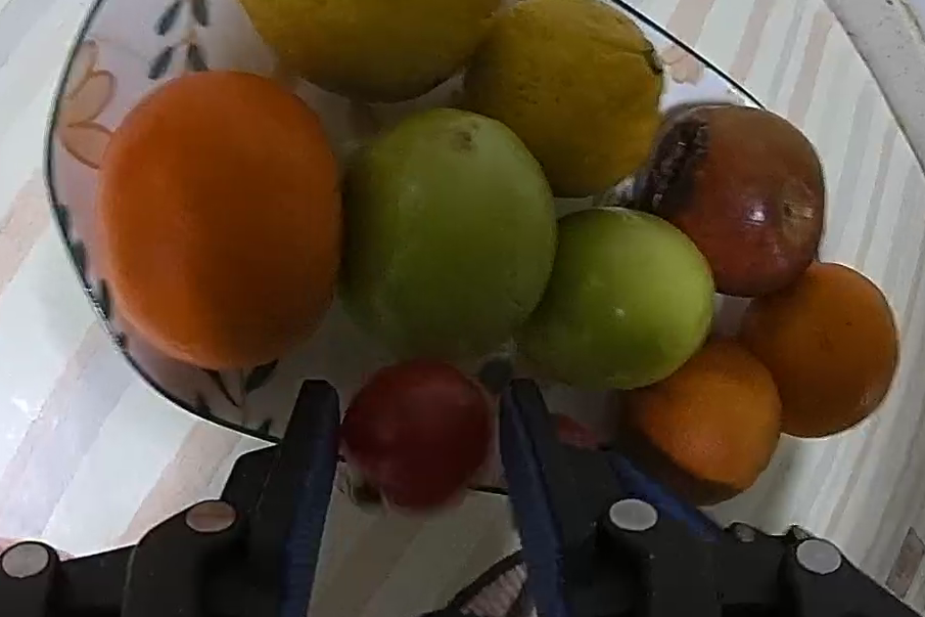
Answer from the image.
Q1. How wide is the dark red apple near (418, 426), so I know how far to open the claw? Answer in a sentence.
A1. To grasp the dark red apple near (418, 426), the gripper must open about 1.2 in.

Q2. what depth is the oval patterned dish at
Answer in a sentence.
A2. Along the camera's viewing axis, the oval patterned dish is 5.9 in out.

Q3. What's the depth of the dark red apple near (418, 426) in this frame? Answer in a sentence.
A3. From the viewpoint of this photo, the dark red apple near (418, 426) is 4.8 in away.

